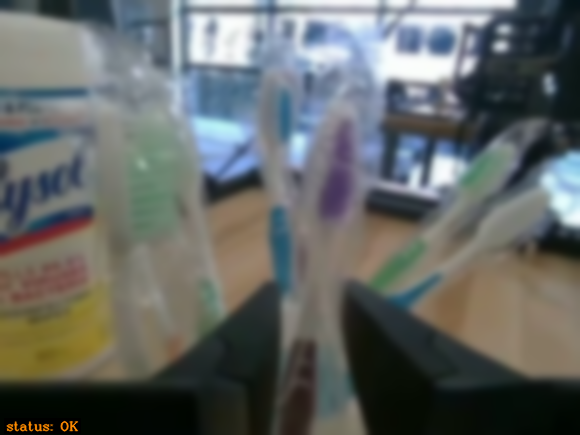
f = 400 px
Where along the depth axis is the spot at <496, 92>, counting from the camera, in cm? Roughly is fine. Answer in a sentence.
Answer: The distance from the camera to the spot at <496, 92> is 26cm.
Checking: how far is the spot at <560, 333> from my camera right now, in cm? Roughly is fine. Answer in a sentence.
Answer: Seen from the camera, the spot at <560, 333> lies at a depth of 35cm.
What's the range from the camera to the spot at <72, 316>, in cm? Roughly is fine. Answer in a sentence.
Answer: Judging by eye, the spot at <72, 316> is 23cm from the camera.
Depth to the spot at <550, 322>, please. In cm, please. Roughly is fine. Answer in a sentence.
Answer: Seen from the camera, the spot at <550, 322> lies at a depth of 36cm.
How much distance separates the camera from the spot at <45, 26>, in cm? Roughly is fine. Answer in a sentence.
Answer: From where the picture was taken, the spot at <45, 26> is about 19cm away.
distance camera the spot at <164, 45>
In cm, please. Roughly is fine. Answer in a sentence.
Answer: From the viewpoint of this photo, the spot at <164, 45> is 426cm away.
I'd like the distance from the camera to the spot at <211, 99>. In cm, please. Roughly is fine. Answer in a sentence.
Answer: In camera coordinates, the spot at <211, 99> has a depth of 523cm.
